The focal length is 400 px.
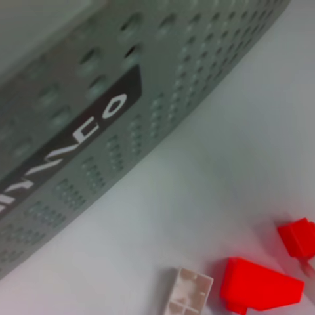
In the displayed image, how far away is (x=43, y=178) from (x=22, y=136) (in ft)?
0.095

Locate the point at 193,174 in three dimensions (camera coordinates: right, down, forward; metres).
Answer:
(0.018, 0.008, 0.201)

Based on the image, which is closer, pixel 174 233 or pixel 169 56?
pixel 169 56

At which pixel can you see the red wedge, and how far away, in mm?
(259,289), 177 mm

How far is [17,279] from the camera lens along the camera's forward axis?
18.5 centimetres

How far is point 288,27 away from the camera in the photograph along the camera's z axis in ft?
0.727

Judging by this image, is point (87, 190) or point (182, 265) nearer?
point (87, 190)

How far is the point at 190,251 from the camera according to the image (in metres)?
0.192

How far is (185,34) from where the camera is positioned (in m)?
0.101

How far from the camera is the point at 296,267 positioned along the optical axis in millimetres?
193

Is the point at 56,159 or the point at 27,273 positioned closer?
the point at 56,159

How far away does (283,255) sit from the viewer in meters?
0.194

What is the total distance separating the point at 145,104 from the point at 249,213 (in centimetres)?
10.1

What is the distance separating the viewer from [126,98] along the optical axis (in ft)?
0.336

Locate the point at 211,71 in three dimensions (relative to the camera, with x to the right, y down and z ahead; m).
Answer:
(0.021, -0.034, 0.159)

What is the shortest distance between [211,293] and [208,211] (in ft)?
0.125

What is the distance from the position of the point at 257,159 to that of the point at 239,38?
0.069 meters

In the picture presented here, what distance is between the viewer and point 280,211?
0.652 ft
